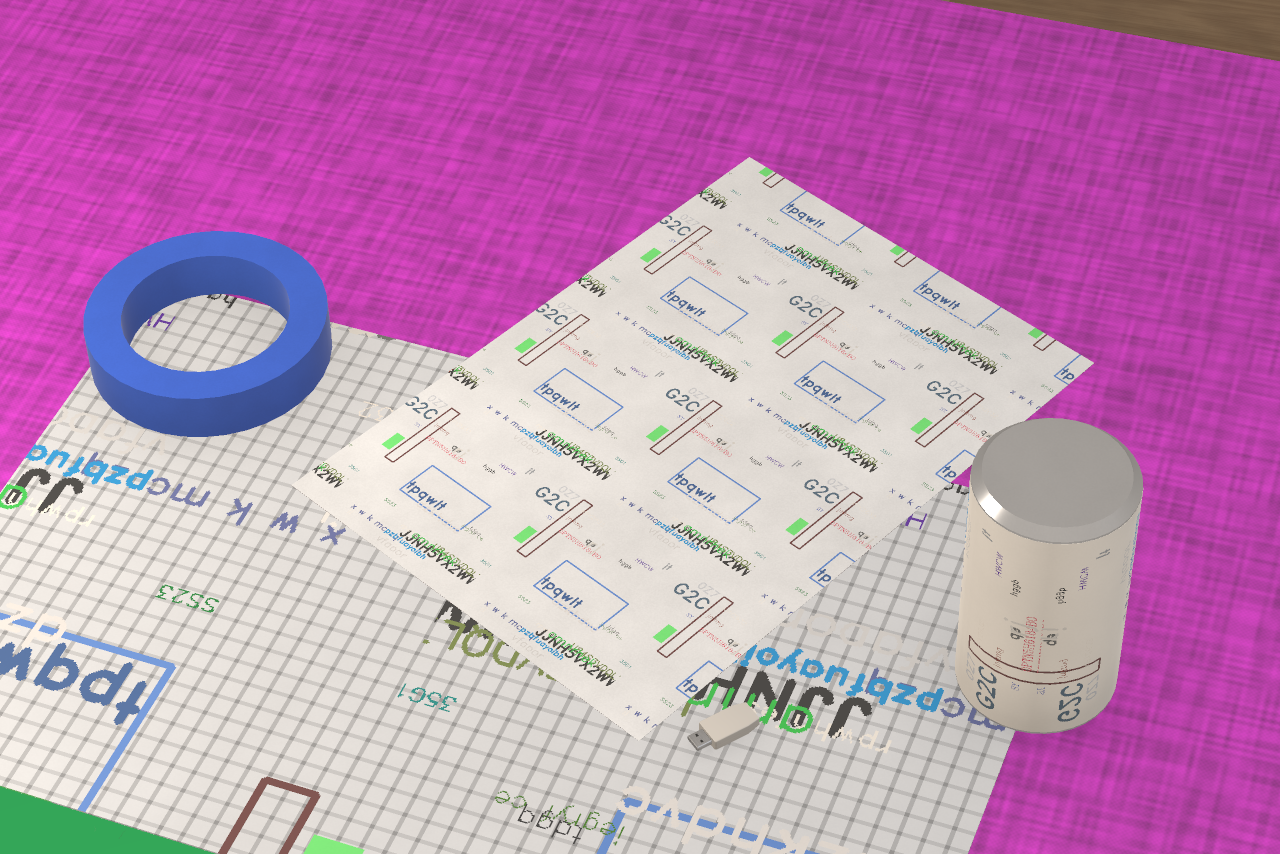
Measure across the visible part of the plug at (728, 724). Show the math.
True size ≈ 2.9 cm
Opposite edges: (692, 743), (754, 712)
Size in the image = √((754 − 692)² + (743 − 712)²) = 69 px
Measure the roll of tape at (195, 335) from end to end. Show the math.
True size ≈ 10.8 cm
Opposite edges: (89, 357), (328, 310)
Size in the image = √((328 − 89)² + (357 − 310)²) = 244 px
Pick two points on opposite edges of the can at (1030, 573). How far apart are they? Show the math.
True size ≈ 6.4 cm
Opposite edges: (963, 568), (1129, 582)
Size in the image = √((1129 − 963)² + (582 − 568)²) = 167 px
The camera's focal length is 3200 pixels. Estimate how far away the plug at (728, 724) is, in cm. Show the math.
Depth = focal length × true size ÷ size in the image = 3200 × 2.9 ÷ 69 = 134.5 cm
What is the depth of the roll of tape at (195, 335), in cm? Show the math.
Depth = focal length × true size ÷ size in the image = 3200 × 10.8 ÷ 244 = 141.6 cm
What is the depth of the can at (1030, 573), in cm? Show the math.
Depth = focal length × true size ÷ size in the image = 3200 × 6.4 ÷ 167 = 122.6 cm
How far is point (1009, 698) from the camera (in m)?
1.276
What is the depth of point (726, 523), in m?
1.375
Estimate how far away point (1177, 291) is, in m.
1.474
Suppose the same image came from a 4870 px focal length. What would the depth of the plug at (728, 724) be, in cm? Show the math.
Depth = focal length × true size ÷ size in the image = 4870 × 2.9 ÷ 69 = 204.7 cm
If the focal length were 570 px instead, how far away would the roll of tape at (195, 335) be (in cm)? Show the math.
Depth = focal length × true size ÷ size in the image = 570 × 10.8 ÷ 244 = 25.2 cm
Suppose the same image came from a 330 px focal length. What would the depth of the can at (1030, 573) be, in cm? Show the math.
Depth = focal length × true size ÷ size in the image = 330 × 6.4 ÷ 167 = 12.6 cm
